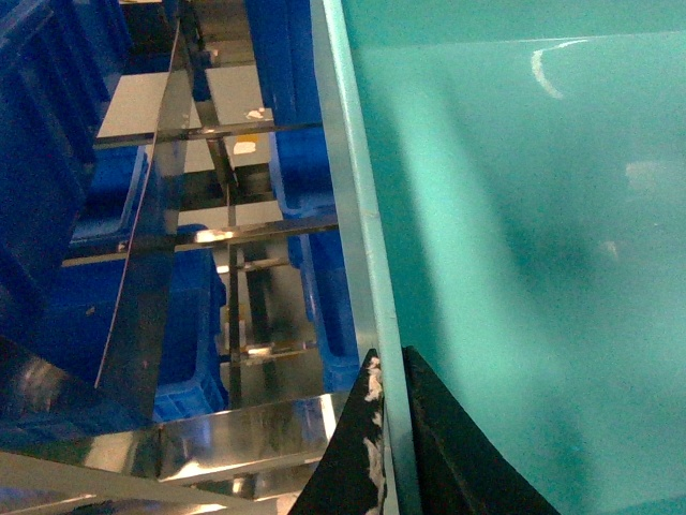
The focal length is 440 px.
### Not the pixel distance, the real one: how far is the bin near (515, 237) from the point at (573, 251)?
Best guess: 30 millimetres.

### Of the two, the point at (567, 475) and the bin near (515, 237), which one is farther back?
It would be the bin near (515, 237).

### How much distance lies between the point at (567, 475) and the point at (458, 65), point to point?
approx 187 millimetres

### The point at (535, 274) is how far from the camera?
191 millimetres or so.

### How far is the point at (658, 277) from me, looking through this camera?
Around 197 millimetres.

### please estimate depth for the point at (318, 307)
633 millimetres or so.

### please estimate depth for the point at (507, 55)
The camera is 218 millimetres from the point at (507, 55).

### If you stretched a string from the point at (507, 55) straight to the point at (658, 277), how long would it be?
Best guess: 130 millimetres.

